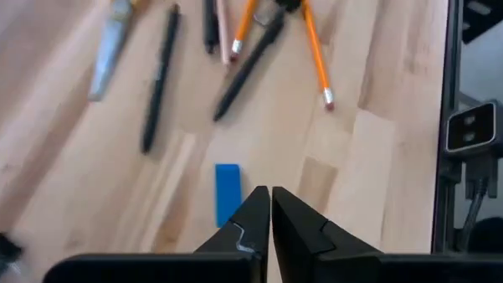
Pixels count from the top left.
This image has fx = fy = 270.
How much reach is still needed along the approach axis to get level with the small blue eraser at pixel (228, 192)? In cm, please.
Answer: Something like 9.7cm.
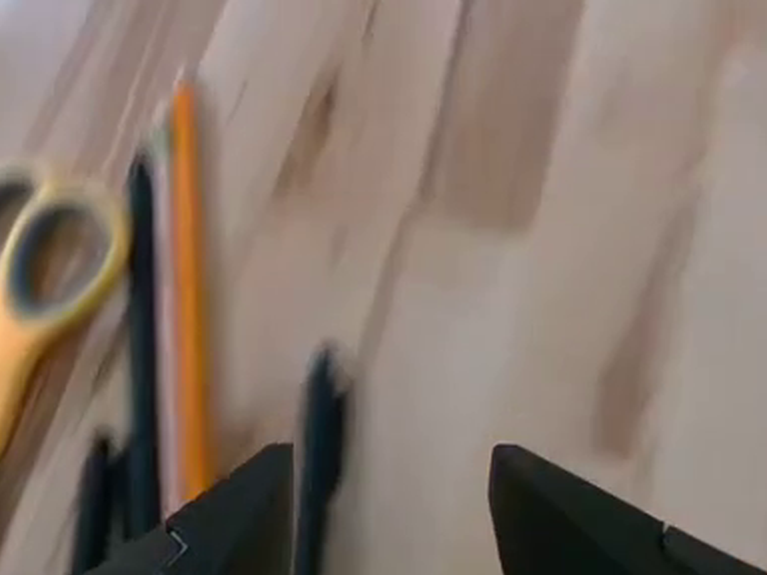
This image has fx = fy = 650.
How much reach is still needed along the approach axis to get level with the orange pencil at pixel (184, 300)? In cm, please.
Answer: Something like 10.9cm.
